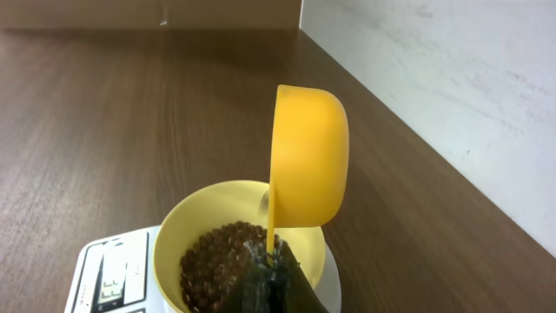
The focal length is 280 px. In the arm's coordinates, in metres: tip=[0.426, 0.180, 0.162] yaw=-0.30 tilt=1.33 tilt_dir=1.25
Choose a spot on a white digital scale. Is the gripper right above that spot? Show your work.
White digital scale: pixel (115, 288)
Where the gripper would land: (275, 259)
Error right in the picture ≈ -0.117 m
Error up in the picture ≈ 0.058 m (as if seen from straight overhead; perspective puts the point's pixel below the landing spot)
Picture right, in the arm's axes = (cos(yaw), sin(yaw)) = (cos(-0.30), sin(-0.30)) = (0.955, -0.296)
Picture up, in the arm's axes = (-sin(yaw), cos(yaw)) = (0.296, 0.955)
Move = error right × picture right + error up × picture up = -0.117 × (0.955, -0.296) + 0.058 × (0.296, 0.955) = (-0.095, 0.090) m
Goal = tip + move = (0.426, 0.180) + (-0.095, 0.090) = (0.331, 0.270) m
Distance to move = √((-0.095)² + 0.090²) = 0.131 m
Lined up (within 0.02 m)? 0.131 ≥ 0.02, so no
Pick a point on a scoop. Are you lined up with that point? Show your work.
Scoop: pixel (309, 156)
Where the gripper would land: (275, 259)
Error right in the picture ≈ 0.010 m
Error up in the picture ≈ 0.026 m
Picture right, in the arm's axes = (cos(yaw), sin(yaw)) = (cos(-0.30), sin(-0.30)) = (0.955, -0.296)
Picture up, in the arm's axes = (-sin(yaw), cos(yaw)) = (0.296, 0.955)
Move = error right × picture right + error up × picture up = 0.010 × (0.955, -0.296) + 0.026 × (0.296, 0.955) = (0.017, 0.022) m
Goal = tip + move = (0.426, 0.180) + (0.017, 0.022) = (0.443, 0.202) m
Distance to move = √(0.017² + 0.022²) = 0.028 m
Lined up (within 0.02 m)? 0.028 ≥ 0.02, so no
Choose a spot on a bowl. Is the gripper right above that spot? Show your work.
Bowl: pixel (222, 204)
Where the gripper would land: (275, 259)
Error right in the picture ≈ -0.037 m
Error up in the picture ≈ 0.112 m
Picture right, in the arm's axes = (cos(yaw), sin(yaw)) = (cos(-0.30), sin(-0.30)) = (0.955, -0.296)
Picture up, in the arm's axes = (-sin(yaw), cos(yaw)) = (0.296, 0.955)
Move = error right × picture right + error up × picture up = -0.037 × (0.955, -0.296) + 0.112 × (0.296, 0.955) = (-0.002, 0.118) m
Goal = tip + move = (0.426, 0.180) + (-0.002, 0.118) = (0.424, 0.298) m
Distance to move = √((-0.002)² + 0.118²) = 0.118 m
Lined up (within 0.02 m)? 0.118 ≥ 0.02, so no
